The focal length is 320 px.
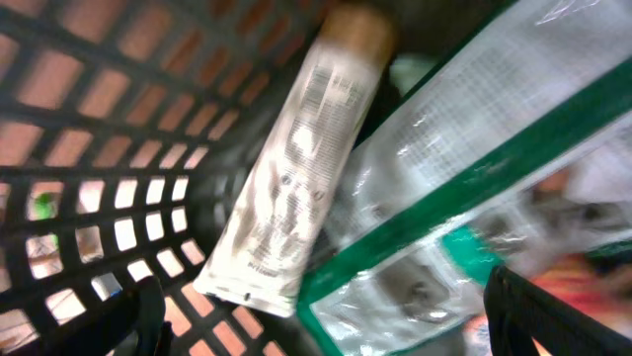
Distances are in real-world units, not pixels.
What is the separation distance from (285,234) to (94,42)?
0.142 metres

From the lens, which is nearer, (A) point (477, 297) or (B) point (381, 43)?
(A) point (477, 297)

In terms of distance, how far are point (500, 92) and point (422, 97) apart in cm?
4.0

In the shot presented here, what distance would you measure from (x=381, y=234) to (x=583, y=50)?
0.139 meters

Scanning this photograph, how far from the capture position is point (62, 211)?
0.589 ft

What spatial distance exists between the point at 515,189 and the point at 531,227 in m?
0.023

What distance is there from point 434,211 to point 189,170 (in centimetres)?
17.9

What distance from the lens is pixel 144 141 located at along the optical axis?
7.50 inches

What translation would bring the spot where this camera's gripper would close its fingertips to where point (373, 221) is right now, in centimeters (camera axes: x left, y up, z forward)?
(-3.7, 0.6, 11.3)

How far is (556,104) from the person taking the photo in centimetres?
15.4

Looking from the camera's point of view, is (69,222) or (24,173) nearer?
(24,173)

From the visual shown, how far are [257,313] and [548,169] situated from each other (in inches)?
8.39

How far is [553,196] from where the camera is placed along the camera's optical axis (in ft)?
0.536

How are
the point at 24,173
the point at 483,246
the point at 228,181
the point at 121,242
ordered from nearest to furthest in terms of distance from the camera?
the point at 24,173 < the point at 483,246 < the point at 121,242 < the point at 228,181

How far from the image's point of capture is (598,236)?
16.1 centimetres

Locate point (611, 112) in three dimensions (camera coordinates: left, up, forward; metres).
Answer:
(-0.136, 0.031, 0.146)

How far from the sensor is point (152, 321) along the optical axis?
8.8 centimetres

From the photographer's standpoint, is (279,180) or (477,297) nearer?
(477,297)

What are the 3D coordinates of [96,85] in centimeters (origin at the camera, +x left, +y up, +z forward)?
(9.8, 4.1, 14.1)

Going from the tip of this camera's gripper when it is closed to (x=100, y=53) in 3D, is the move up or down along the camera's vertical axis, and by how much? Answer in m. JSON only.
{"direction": "up", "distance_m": 0.085}

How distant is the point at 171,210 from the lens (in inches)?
9.61

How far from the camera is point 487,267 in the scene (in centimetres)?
18.5

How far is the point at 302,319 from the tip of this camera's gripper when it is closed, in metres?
0.165

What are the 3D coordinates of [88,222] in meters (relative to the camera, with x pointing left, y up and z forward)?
(0.140, -0.026, 0.193)

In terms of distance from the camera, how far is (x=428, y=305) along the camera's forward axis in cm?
20.5

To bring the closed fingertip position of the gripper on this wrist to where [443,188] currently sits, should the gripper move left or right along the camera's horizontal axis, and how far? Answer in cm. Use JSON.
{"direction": "right", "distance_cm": 7.4}

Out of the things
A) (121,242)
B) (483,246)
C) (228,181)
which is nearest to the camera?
(483,246)
